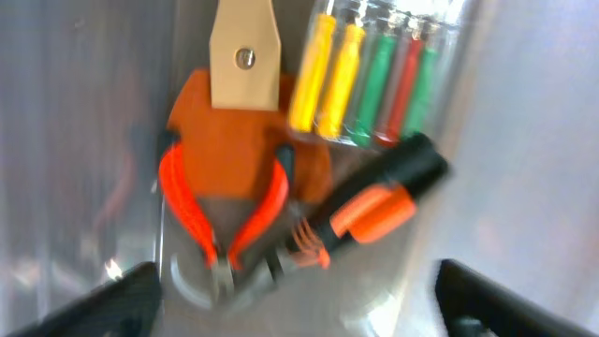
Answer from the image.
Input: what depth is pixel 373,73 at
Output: About 14.2 centimeters.
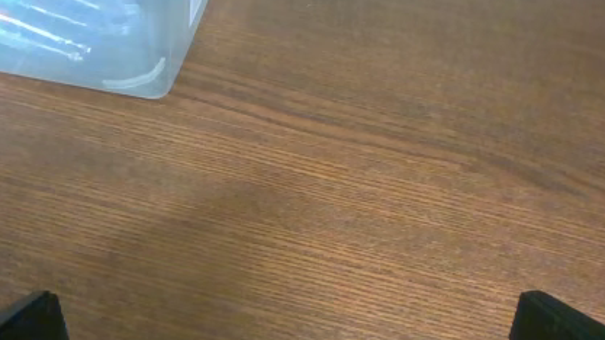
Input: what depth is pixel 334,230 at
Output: About 23.4 centimeters.
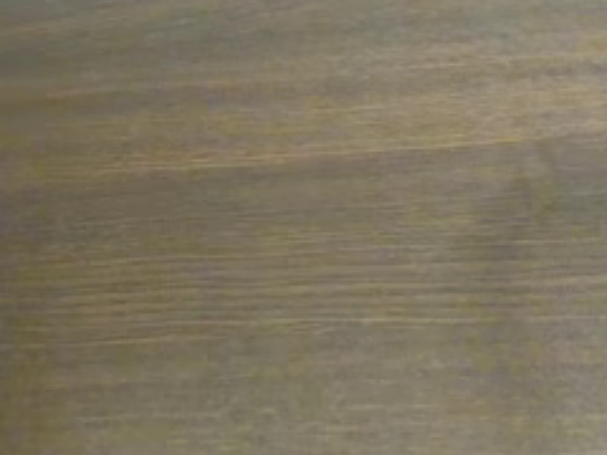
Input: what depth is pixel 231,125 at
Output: About 51.7 centimeters.
